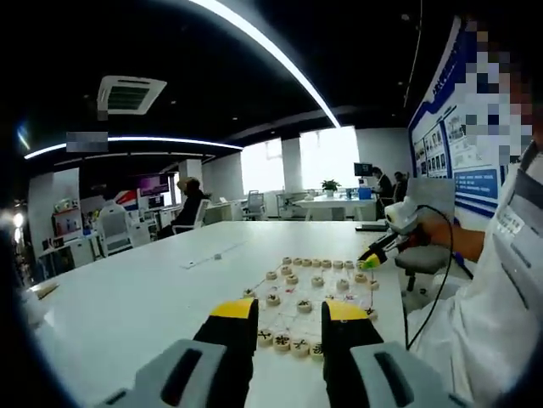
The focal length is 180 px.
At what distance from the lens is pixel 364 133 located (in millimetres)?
4120

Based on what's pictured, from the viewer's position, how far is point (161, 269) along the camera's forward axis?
48.6cm

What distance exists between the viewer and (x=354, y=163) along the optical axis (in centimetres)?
419.1

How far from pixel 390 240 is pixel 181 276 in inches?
22.44

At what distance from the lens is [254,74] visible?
6.997ft

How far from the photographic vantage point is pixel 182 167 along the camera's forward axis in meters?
5.849

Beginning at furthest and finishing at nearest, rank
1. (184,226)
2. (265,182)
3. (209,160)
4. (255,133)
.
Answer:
1. (209,160)
2. (265,182)
3. (255,133)
4. (184,226)

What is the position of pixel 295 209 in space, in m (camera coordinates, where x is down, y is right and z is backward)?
(-0.268, 0.303, -4.733)

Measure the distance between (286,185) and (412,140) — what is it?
12.619 feet

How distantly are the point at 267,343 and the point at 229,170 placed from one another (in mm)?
6609

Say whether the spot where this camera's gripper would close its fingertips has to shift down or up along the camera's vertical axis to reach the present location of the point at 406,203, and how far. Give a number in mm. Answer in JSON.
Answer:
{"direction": "up", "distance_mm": 87}

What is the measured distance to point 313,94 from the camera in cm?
245.6

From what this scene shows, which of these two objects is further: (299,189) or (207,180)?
(207,180)

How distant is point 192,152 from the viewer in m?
5.378

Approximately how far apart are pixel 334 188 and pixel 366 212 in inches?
32.09

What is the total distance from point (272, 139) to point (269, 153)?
0.467 metres

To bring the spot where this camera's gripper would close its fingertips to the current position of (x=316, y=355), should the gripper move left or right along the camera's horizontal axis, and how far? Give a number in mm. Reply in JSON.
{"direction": "right", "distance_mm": 42}

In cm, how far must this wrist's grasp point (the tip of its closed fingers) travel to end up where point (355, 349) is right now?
7.6

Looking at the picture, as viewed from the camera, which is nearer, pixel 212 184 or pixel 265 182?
pixel 265 182

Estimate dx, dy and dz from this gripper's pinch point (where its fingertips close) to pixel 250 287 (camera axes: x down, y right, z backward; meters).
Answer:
(0.102, -0.073, -0.255)

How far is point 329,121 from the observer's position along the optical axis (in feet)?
13.770

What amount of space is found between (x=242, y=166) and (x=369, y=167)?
4147 millimetres

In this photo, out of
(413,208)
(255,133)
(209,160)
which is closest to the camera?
(413,208)

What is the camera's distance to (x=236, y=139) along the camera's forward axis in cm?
517.3

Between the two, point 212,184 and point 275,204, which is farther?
point 212,184

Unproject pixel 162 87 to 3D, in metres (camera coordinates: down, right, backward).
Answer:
(-1.669, -1.545, -1.402)

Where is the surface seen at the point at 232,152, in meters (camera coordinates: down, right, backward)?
(-2.423, -1.855, -5.991)
